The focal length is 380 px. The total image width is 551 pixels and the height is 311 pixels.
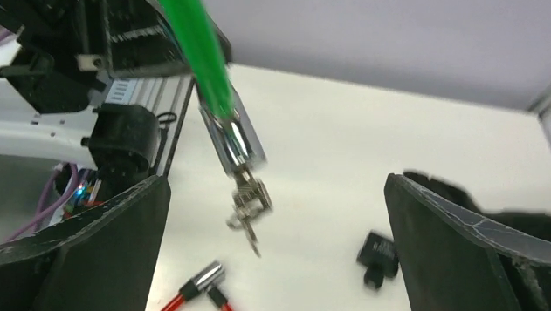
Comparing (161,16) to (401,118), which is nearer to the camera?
(161,16)

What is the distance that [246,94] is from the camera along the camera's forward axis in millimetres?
688

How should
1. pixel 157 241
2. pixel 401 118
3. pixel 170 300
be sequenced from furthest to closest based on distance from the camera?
pixel 401 118, pixel 170 300, pixel 157 241

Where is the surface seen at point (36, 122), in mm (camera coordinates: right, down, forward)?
(-275, -38, 433)

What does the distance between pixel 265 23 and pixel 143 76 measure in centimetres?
49.5

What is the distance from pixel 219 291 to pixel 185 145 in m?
0.24

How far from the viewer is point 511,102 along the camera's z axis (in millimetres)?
793

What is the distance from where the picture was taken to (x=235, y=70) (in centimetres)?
71.7

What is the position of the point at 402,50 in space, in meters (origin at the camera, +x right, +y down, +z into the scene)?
(0.242, -0.201, 0.709)

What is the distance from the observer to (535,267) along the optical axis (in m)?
0.06

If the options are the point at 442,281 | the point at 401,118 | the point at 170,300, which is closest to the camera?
the point at 442,281

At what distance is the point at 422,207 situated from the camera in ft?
0.36

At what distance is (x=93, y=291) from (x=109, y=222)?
0.02m

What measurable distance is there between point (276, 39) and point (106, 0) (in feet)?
1.67

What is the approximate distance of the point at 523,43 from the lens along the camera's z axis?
665 millimetres

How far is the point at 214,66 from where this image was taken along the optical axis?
130 millimetres

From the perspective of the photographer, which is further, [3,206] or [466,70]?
[466,70]

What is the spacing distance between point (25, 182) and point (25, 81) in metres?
0.27

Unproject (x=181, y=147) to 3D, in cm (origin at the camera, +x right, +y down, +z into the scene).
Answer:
(-15.2, -1.3, 61.1)

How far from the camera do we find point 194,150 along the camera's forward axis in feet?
2.01

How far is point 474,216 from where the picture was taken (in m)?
0.10

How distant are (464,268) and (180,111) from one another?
0.61 metres

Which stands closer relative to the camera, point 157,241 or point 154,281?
point 157,241
